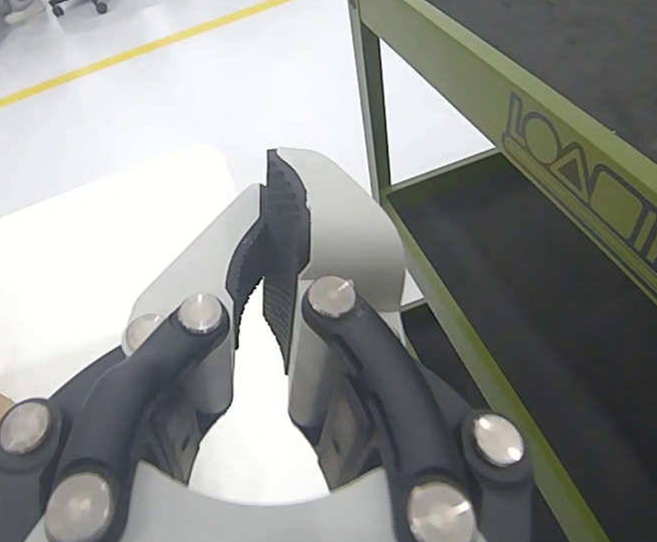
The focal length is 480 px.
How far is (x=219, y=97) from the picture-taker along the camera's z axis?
1586 millimetres

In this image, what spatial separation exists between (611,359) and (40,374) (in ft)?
1.710

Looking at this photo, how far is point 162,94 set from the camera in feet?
5.363

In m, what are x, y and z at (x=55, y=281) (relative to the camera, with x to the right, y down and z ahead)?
(-0.262, 0.015, 0.430)

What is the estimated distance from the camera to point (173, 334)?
81 mm

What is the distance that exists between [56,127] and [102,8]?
98.1 centimetres

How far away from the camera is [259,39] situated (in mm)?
1777

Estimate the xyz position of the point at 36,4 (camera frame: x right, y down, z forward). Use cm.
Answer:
(-165.6, -147.2, 229.3)

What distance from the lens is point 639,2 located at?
0.371m

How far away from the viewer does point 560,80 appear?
32.9cm

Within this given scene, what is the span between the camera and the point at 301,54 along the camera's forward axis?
1671 mm

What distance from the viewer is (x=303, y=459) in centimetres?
33.0

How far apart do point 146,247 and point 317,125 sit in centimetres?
109.3

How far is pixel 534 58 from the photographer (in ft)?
1.125

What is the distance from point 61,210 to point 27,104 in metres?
1.666

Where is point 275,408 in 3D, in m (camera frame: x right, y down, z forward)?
(-0.042, 0.097, 0.351)

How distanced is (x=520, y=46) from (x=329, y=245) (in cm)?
33.2
